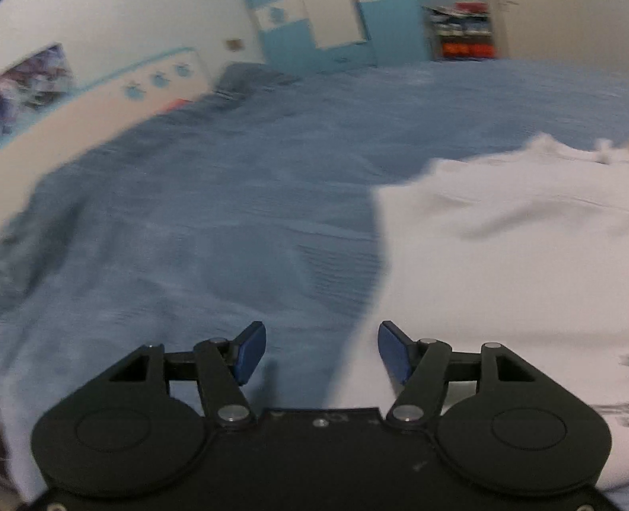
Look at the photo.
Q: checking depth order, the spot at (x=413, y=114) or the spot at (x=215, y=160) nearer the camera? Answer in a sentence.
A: Comparing the spot at (x=413, y=114) with the spot at (x=215, y=160), the nearer to the camera is the spot at (x=413, y=114).
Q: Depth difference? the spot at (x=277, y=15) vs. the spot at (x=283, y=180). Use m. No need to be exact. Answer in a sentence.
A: In this image, the spot at (x=277, y=15) is behind the spot at (x=283, y=180) by roughly 1.17 meters.
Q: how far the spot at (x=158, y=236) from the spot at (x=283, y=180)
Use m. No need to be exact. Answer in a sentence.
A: The 3D distance between the spot at (x=158, y=236) and the spot at (x=283, y=180) comes to 0.17 meters.
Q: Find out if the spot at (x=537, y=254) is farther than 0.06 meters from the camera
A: Yep.
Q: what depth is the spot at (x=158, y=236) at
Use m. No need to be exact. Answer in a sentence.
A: From the lens, the spot at (x=158, y=236) is about 0.34 meters away.
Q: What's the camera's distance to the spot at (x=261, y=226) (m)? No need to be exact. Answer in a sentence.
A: The range from the camera to the spot at (x=261, y=226) is 0.28 meters.
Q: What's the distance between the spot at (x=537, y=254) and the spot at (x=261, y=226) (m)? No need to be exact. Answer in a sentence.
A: distance from the spot at (x=537, y=254) to the spot at (x=261, y=226) is roughly 0.23 meters
